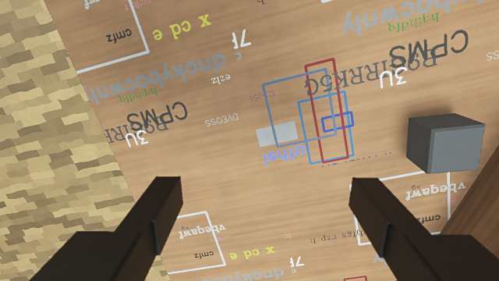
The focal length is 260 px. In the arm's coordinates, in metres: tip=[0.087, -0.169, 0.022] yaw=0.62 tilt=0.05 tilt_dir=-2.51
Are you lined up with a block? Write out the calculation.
Block: pixel (444, 143)
Going straight down, the gripper lands at: (266, 139)
Error right in the picture ~ 0.099 m
Error up in the picture ~ 0.011 m
Picture right, in the arm's axes = (cos(yaw), sin(yaw)) = (cos(0.62), sin(0.62)) = (0.814, 0.581)
Picture up, in the arm's axes = (-sin(yaw), cos(yaw)) = (-0.581, 0.814)
Move = error right * picture right + error up * picture up = 0.099 * (0.814, 0.581) + 0.011 * (-0.581, 0.814) = (0.074, 0.066) m
Goal = tip + move = (0.087, -0.169) + (0.074, 0.066) = (0.161, -0.103) m
Distance to move = sqrt(0.074**2 + 0.066**2) = 0.099 m
Lined up (within 0.02 m)? 0.099 >= 0.02, so no
